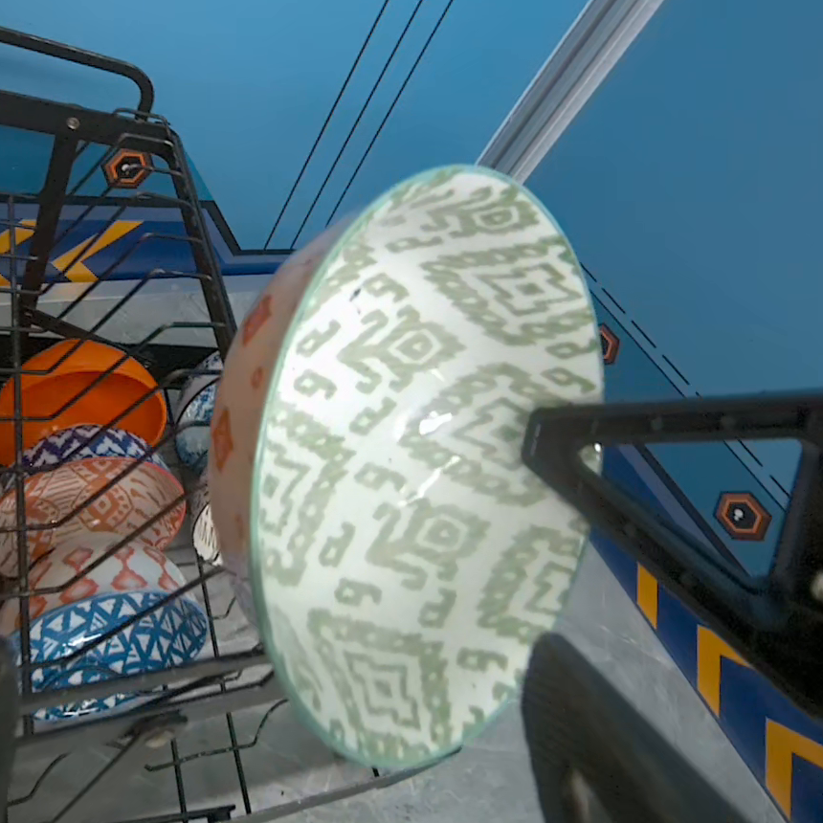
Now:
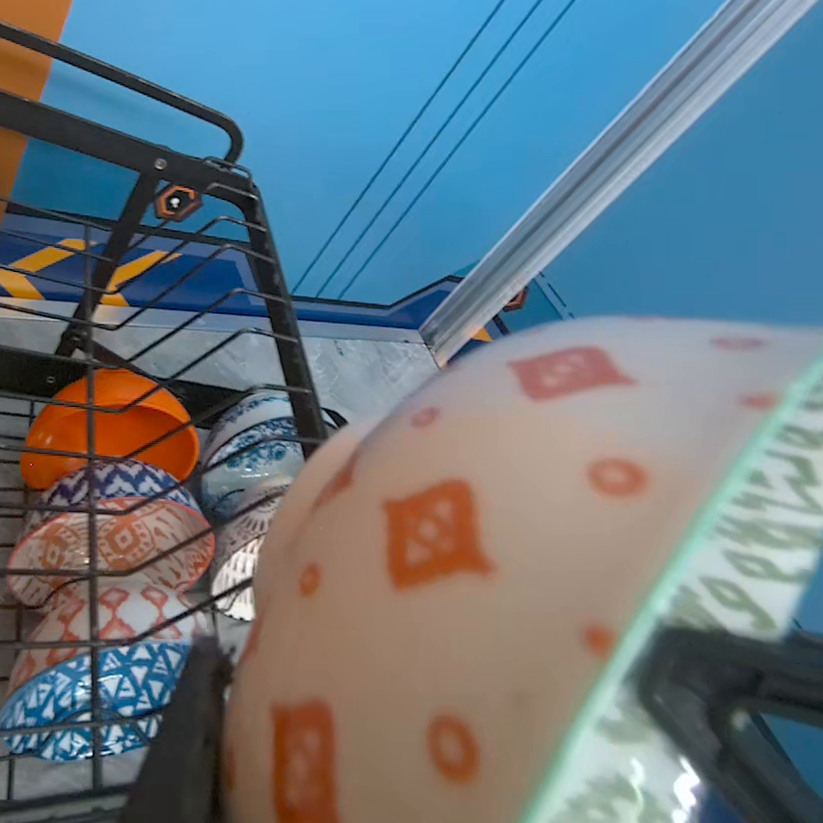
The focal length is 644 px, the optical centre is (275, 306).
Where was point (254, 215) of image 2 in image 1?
[173, 162]
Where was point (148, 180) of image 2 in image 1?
[66, 142]
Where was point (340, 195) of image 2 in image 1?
[296, 140]
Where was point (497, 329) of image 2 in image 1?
hidden
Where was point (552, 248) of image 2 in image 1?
[526, 166]
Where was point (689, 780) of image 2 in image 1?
moved
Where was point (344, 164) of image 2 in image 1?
[294, 106]
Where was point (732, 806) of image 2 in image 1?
on the gripper
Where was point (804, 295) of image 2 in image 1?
[779, 175]
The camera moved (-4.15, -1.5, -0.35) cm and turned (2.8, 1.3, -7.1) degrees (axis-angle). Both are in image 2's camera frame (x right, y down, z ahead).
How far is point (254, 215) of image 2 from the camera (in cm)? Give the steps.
In image 1: (173, 162)
Lens distortion: small, but non-square pixels can throw off triangulation
Depth by eye ≈ 34.2 cm
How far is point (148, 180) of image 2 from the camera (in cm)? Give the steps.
In image 1: (66, 142)
Lens distortion: small, but non-square pixels can throw off triangulation
Depth by eye ≈ 34.8 cm
